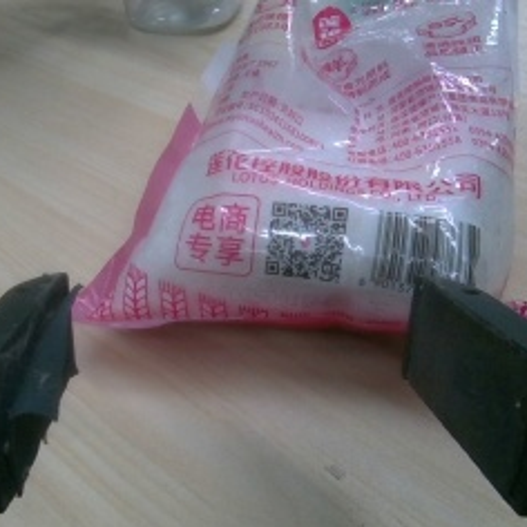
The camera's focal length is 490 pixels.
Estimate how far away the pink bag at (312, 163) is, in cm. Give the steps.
Actual size ≈ 11.5 cm
Opposite edges: (157, 161), (512, 167)
Apparent size = √((512 − 157)² + (167 − 161)²) = 355 px
Depth = focal length × actual size / apparent size = 490 × 11.5 / 355 = 15.9 cm
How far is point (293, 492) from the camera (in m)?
0.137
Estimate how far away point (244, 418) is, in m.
0.152
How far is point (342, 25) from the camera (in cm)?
18.7
